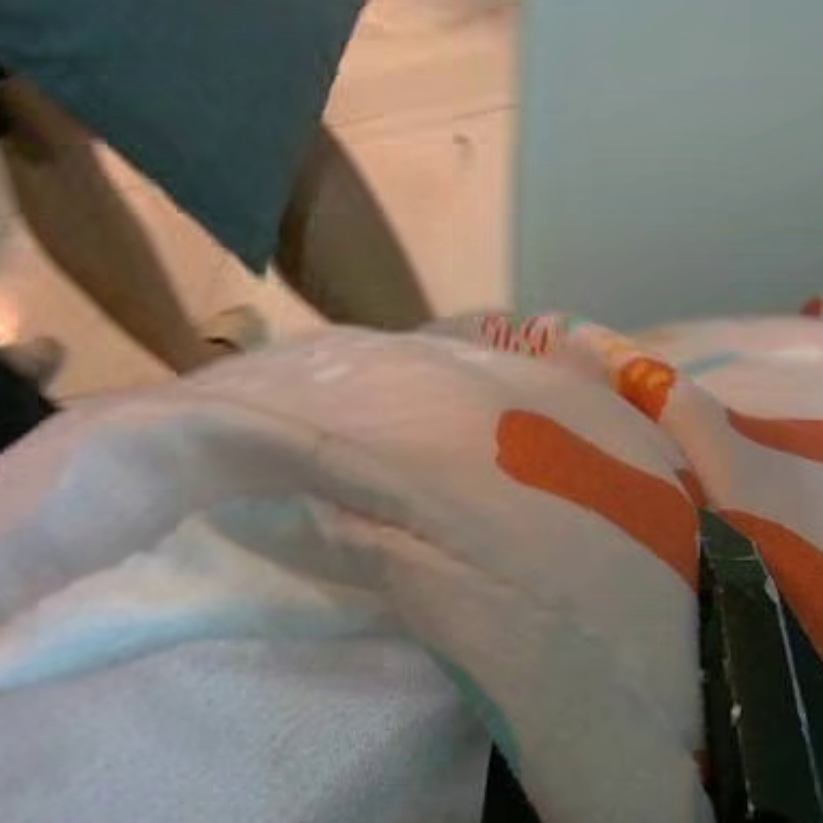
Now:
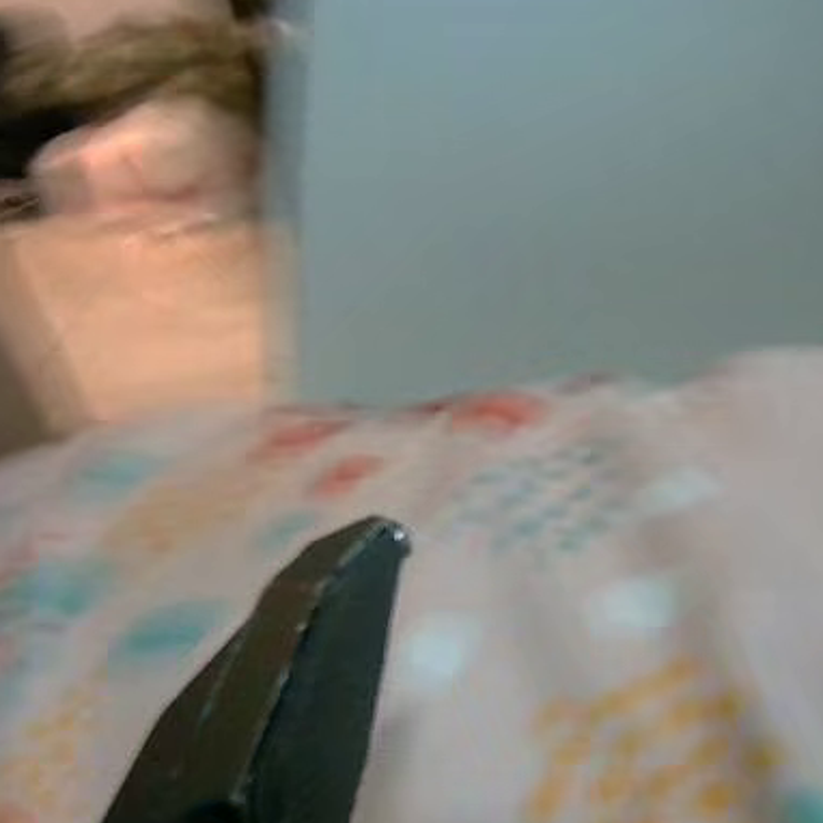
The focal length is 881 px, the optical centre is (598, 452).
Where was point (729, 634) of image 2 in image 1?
hidden
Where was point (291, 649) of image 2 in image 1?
on the gripper
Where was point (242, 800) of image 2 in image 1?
on the gripper
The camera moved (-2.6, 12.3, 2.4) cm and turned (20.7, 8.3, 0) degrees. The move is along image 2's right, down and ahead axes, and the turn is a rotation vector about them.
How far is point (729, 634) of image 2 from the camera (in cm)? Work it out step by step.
Same point in image 1: hidden, so can't triangulate
Estimated depth ~ 20.3 cm
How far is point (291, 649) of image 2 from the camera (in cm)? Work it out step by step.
Same point in image 1: it moves with the camera, so can't triangulate
Estimated depth ~ 7.9 cm
